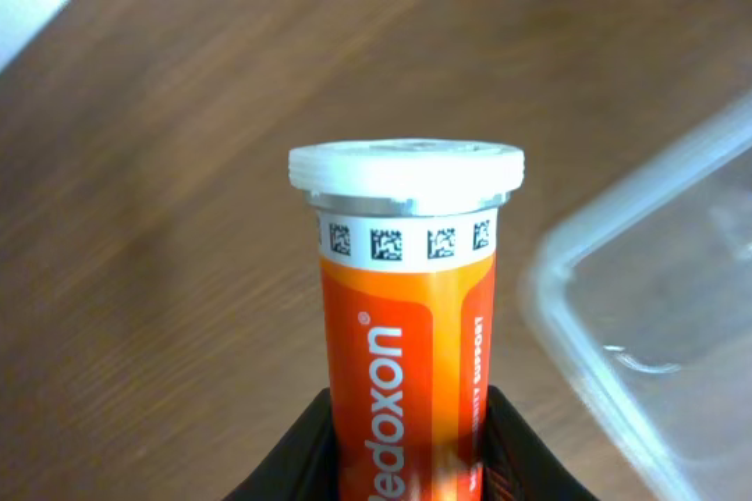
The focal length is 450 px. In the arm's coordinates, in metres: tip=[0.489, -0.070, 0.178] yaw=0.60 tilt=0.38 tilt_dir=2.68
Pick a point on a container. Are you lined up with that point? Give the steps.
Container: pixel (690, 290)
Spot straight below the gripper: (410, 411)
Offset right in the picture ≈ 0.125 m
Offset up in the picture ≈ -0.007 m (measured in the arm's xy plane; from this camera angle, the point appears above the landing spot)
Picture right, in the arm's axes = (cos(yaw), sin(yaw)) = (cos(0.60), sin(0.60)) = (0.825, 0.565)
Picture up, in the arm's axes = (-sin(yaw), cos(yaw)) = (-0.565, 0.825)
Move = offset right × picture right + offset up × picture up = 0.125 × (0.825, 0.565) + (-0.007) × (-0.565, 0.825) = (0.107, 0.065) m
Goal = tip + move = (0.489, -0.070) + (0.107, 0.065) = (0.596, -0.005) m
Distance to move = √(0.107² + 0.065²) = 0.125 m
Lined up (within 0.02 m)? 0.125 ≥ 0.02, so no
